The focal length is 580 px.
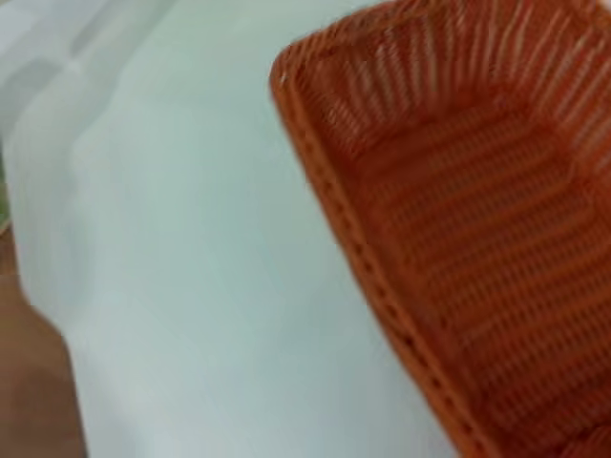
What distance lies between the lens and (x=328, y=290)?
0.372m

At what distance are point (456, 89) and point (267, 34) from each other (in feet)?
0.530

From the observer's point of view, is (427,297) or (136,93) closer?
(427,297)

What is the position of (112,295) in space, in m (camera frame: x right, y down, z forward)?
(-0.133, 0.043, 0.387)

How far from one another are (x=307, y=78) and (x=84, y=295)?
205 mm

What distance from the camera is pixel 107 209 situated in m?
0.416

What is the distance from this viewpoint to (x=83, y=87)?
46.9 centimetres

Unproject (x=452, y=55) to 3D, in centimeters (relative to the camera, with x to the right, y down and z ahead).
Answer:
(9.7, -12.2, 40.5)

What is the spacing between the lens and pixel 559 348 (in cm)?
33.6

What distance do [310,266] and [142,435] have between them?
14.4cm

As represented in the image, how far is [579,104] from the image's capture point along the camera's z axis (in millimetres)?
379

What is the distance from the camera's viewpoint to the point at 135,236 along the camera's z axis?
40.4cm

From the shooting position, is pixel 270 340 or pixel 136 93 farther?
pixel 136 93

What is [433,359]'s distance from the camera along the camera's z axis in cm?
27.1

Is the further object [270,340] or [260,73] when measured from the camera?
[260,73]

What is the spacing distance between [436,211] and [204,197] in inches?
6.37

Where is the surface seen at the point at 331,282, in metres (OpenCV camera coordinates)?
(0.013, 0.034, 0.374)

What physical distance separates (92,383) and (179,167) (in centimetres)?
16.0

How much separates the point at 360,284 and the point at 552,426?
134mm

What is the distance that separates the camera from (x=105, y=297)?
15.21 inches

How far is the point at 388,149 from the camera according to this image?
40.7cm
